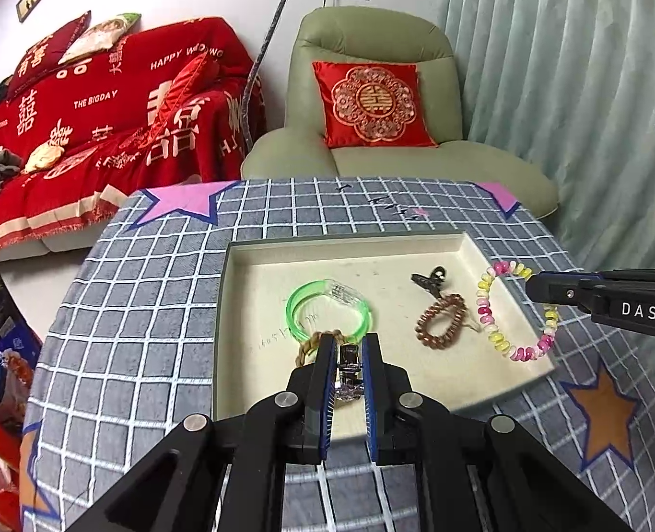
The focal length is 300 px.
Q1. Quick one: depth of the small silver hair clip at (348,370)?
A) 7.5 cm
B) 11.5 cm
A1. B)

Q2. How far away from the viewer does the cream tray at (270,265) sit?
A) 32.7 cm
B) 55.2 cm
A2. A)

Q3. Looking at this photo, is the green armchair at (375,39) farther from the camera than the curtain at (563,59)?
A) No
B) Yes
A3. B)

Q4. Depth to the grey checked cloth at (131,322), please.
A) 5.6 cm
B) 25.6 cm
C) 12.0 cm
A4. B)

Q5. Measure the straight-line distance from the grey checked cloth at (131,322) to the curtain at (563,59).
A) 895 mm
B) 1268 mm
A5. B)

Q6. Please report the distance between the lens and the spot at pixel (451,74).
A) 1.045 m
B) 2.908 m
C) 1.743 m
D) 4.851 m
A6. A)

